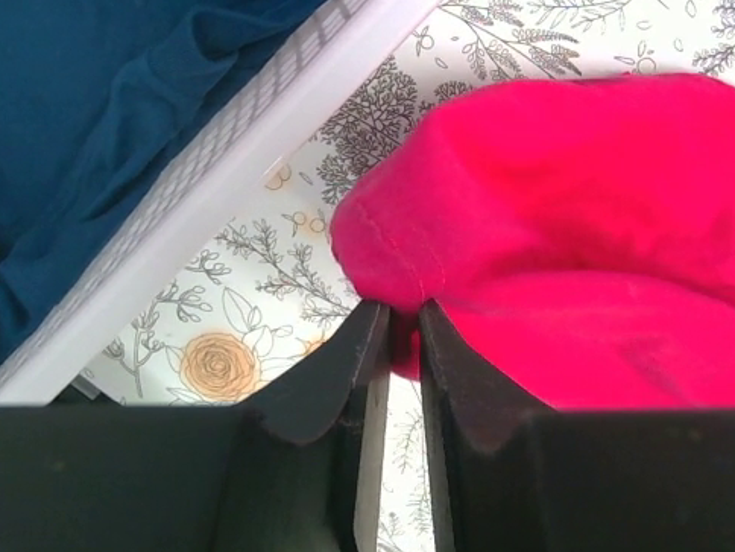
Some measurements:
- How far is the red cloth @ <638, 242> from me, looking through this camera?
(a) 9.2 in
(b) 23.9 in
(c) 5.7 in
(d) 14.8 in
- a
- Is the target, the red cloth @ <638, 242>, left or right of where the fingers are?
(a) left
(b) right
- b
